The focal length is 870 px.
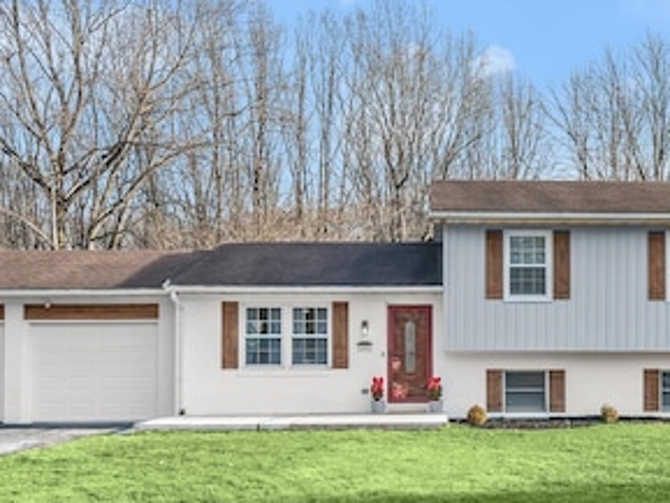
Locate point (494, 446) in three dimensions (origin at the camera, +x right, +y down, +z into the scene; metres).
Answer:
(2.29, 2.80, 12.16)

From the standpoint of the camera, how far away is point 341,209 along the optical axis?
31.9 metres

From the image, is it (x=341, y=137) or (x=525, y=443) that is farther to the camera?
(x=341, y=137)

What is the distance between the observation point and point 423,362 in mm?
17155

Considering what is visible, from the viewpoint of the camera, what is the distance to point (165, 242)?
31643 mm

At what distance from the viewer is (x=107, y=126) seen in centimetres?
3038

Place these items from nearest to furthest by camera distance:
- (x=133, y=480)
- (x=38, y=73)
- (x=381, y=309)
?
(x=133, y=480) → (x=381, y=309) → (x=38, y=73)

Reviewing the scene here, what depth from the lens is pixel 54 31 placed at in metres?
30.1

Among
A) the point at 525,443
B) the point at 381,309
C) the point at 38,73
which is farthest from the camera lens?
the point at 38,73

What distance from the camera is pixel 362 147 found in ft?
108

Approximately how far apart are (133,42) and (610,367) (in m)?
20.3

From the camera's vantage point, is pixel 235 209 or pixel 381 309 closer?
pixel 381 309

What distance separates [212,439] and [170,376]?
14.6 feet

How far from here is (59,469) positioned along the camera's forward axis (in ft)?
36.4

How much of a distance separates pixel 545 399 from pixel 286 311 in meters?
5.41

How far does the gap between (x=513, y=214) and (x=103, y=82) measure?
1833cm

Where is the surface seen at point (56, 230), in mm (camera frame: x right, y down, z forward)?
(-8582, -619, 29213)

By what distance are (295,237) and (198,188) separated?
4.59 meters

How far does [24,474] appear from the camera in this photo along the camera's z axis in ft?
35.3

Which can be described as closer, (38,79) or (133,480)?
(133,480)

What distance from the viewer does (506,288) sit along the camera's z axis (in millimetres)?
16460

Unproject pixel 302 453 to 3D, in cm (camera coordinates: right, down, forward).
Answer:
(-40, 268, 1166)

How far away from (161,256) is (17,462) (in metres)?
8.76
